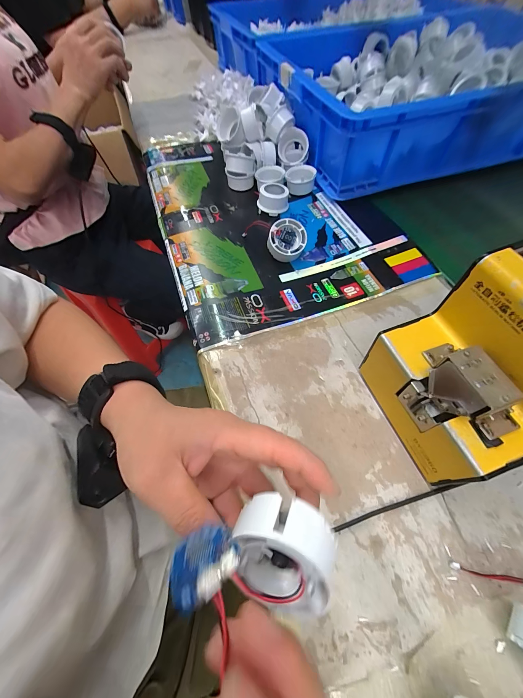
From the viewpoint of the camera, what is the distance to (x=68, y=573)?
0.493ft

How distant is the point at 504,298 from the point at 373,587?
9.18 inches

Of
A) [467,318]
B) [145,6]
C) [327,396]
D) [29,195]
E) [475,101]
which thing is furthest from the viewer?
[145,6]

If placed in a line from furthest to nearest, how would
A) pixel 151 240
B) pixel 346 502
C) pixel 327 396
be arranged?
pixel 151 240 > pixel 327 396 > pixel 346 502

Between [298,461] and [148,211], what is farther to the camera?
[148,211]

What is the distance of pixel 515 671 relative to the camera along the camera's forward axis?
18.4cm

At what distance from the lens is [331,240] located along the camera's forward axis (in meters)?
0.416

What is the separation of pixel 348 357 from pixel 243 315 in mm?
140

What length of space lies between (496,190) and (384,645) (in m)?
0.666

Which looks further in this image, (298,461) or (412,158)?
(412,158)

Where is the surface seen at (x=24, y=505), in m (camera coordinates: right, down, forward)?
(-0.122, 0.080, 0.136)

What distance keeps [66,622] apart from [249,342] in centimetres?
25.5

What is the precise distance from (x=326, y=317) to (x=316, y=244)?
0.146m

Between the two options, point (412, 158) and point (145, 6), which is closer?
point (412, 158)

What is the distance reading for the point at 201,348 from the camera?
316 mm

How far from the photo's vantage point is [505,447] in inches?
7.14

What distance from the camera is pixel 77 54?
1.627ft

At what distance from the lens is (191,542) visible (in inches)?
4.54

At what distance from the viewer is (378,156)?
401mm

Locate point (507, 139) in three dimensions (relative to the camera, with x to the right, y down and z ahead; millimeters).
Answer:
(432, -366, 466)

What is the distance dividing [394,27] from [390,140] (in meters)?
0.458

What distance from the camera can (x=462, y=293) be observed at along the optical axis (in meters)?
0.205

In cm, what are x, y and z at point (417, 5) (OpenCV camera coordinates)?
(40.0, -88.4, 68.4)
